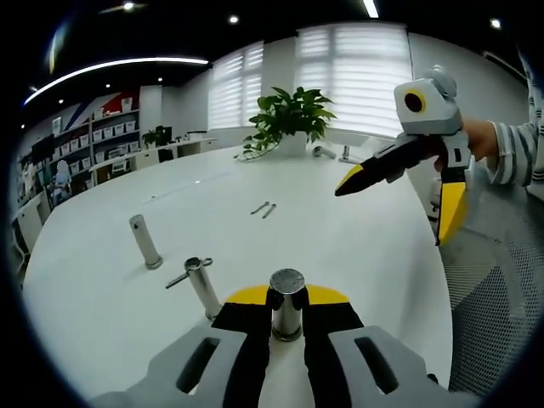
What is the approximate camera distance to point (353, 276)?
0.178 m

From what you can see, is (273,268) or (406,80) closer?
(273,268)

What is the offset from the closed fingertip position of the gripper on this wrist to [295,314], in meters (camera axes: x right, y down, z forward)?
(0.003, 0.011, -0.013)

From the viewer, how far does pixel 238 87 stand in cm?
294.9

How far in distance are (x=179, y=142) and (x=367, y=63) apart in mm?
3376

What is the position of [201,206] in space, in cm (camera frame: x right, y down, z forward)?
(-16.4, -0.4, 33.0)

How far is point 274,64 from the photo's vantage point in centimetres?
233.2

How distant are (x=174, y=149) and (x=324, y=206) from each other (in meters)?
4.170

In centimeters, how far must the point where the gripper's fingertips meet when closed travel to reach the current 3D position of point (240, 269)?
9.0

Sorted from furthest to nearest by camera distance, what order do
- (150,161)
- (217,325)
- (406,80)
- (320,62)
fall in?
(150,161), (320,62), (406,80), (217,325)

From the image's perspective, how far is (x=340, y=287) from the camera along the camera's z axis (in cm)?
16.5

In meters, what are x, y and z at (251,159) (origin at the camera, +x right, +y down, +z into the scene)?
(-0.149, -0.216, 0.773)

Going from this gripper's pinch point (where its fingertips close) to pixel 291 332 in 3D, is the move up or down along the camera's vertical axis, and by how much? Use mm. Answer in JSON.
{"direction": "down", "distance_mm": 36}

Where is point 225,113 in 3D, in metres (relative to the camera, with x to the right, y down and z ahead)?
(-1.261, -2.018, 3.329)

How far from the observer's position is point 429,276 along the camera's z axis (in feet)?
0.525

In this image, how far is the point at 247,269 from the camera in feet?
0.614

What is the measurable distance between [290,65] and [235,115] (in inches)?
60.43

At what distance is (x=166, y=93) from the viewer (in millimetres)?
3632

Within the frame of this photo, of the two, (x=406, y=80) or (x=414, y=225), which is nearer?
(x=414, y=225)

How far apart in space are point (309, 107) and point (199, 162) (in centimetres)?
56.8

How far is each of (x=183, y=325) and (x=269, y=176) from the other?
45.7 cm

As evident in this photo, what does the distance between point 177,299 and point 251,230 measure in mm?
146

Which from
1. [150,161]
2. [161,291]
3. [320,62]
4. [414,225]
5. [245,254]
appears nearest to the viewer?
[161,291]

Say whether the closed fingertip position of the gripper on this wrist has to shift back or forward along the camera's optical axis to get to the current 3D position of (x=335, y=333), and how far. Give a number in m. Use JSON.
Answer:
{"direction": "back", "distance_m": 0.061}

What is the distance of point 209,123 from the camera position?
3.691 metres

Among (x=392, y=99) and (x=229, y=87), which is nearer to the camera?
(x=392, y=99)

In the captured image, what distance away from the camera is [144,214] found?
11.29 inches
